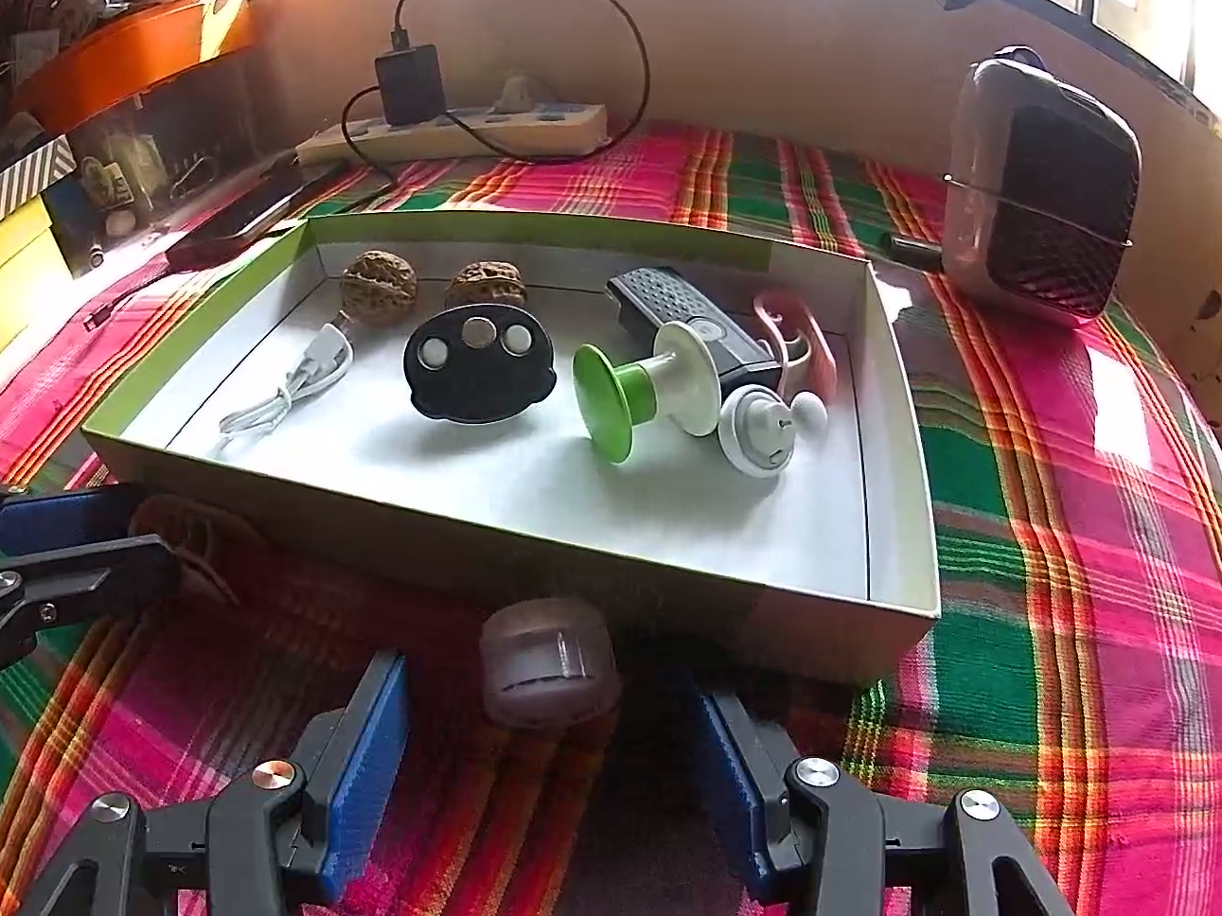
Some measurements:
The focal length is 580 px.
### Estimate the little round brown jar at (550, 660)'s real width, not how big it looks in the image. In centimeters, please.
roughly 2.6 centimeters

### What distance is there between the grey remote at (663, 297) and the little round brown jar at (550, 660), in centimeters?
That's roughly 12.9 centimeters.

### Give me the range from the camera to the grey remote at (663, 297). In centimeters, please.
Maybe 17.9 centimeters.

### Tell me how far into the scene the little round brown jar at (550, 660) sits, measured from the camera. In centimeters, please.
Its depth is about 10.4 centimeters.

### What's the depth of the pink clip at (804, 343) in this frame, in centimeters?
Around 17.5 centimeters.

